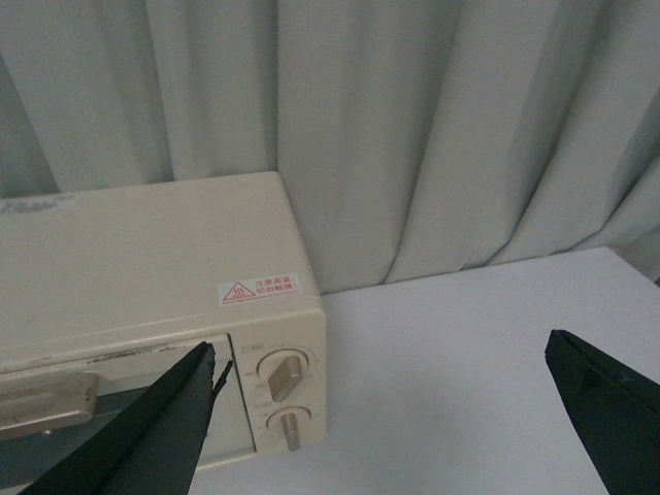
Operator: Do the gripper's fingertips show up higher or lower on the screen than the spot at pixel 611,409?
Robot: Higher
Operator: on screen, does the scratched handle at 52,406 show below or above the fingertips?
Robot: Below
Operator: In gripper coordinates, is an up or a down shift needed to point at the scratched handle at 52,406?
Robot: Down
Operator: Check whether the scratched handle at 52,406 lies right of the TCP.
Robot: No
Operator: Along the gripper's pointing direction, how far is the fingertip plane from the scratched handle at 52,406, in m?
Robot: 0.078 m
